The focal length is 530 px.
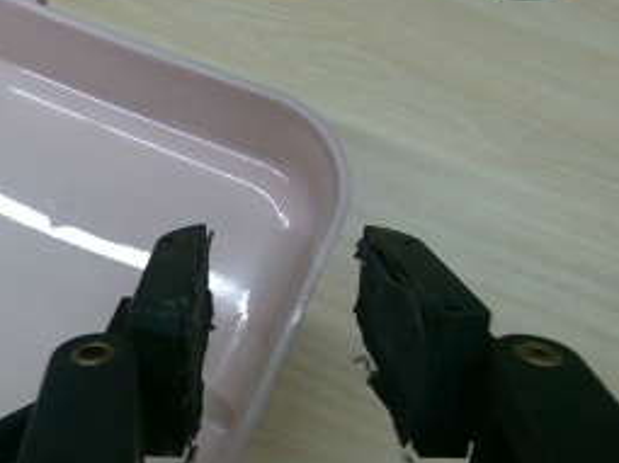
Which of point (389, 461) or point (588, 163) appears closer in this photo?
point (389, 461)

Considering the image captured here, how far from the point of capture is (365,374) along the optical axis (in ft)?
0.685

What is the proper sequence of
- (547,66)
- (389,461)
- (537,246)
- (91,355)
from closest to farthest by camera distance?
(91,355)
(389,461)
(537,246)
(547,66)

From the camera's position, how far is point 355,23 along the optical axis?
9.75 inches

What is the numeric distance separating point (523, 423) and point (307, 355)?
15.2 cm

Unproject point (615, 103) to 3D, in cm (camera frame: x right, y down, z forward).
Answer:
(13.0, -5.5, 24.5)

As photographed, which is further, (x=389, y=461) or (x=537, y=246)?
(x=537, y=246)

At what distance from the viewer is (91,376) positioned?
6.2 centimetres

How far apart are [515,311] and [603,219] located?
54mm

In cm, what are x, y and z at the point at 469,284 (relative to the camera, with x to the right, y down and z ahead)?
(6.3, 2.1, 22.1)

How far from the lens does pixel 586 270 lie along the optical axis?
226 mm

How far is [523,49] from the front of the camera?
9.80 inches

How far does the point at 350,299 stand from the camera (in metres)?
0.217

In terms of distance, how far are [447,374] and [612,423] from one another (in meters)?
0.021

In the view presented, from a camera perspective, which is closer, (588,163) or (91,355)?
(91,355)

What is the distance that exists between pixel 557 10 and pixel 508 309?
0.457 ft

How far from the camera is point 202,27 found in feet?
0.797

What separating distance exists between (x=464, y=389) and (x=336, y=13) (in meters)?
0.210

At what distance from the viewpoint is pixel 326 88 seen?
23.9 cm

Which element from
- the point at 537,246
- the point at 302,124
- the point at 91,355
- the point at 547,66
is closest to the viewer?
the point at 91,355

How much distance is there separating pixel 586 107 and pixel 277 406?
182 millimetres

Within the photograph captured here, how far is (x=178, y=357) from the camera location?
7.2 centimetres

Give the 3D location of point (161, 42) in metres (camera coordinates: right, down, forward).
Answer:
(-0.069, -0.089, 0.240)
